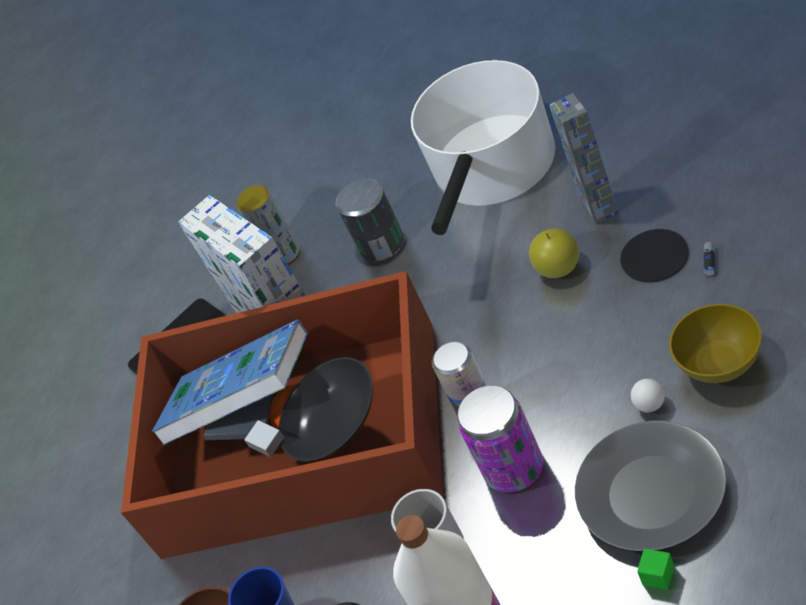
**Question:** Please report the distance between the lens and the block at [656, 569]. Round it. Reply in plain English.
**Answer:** The block at [656, 569] sits 168 cm from the camera.

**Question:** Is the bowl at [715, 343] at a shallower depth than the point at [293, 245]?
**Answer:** yes

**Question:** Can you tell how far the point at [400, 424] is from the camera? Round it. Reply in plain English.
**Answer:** The camera sees the point at [400, 424] at a depth of 197 cm.

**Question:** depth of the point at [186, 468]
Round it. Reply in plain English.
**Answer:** Measured from the camera, the point at [186, 468] is 204 cm away.

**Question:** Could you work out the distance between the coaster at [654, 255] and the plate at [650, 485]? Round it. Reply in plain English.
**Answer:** The vector from the coaster at [654, 255] to the plate at [650, 485] has a length of 38 cm.

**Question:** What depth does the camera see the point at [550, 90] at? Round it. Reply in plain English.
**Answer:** The photo places the point at [550, 90] at a depth of 231 cm.

